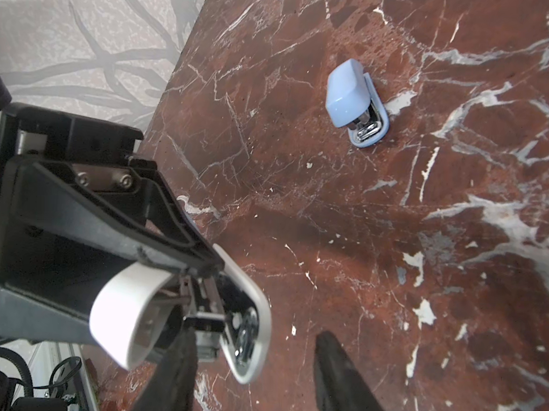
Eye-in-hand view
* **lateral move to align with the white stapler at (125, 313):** left by 3.5 cm
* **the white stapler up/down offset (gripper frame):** up by 1.0 cm
